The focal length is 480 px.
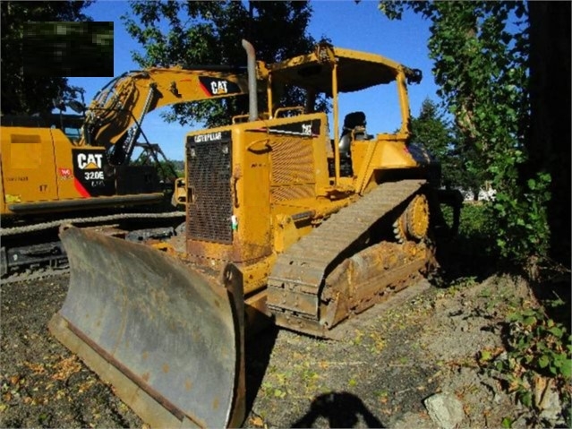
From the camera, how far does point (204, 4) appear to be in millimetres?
11055

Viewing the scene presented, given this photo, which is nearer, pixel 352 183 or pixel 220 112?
pixel 352 183

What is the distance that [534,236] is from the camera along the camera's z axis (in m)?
4.04

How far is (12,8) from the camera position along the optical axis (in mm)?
11023

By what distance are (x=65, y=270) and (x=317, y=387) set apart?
572cm

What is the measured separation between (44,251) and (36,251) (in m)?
0.12

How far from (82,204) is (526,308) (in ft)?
22.5

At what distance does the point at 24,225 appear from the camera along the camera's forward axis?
26.2 ft

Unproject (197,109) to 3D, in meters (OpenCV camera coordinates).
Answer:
(-2.23, -2.64, 11.99)

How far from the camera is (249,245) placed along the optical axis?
4.87 metres

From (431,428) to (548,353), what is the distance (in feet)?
3.18

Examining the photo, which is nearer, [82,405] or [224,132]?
[82,405]

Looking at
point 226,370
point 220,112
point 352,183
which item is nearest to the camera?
point 226,370

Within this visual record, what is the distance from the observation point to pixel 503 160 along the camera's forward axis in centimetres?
413

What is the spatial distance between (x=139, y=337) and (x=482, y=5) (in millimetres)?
4111

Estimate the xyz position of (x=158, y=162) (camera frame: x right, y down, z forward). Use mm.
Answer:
(-2638, -1077, 9883)

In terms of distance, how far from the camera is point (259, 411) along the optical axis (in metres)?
3.62

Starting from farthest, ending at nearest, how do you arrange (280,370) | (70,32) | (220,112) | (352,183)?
(220,112), (70,32), (352,183), (280,370)

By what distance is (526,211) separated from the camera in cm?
404

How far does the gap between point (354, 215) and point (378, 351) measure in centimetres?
148

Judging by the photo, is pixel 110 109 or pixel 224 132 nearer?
pixel 224 132

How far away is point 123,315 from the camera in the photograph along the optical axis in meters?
4.41

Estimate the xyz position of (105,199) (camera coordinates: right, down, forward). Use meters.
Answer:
(-3.19, -0.27, 8.39)
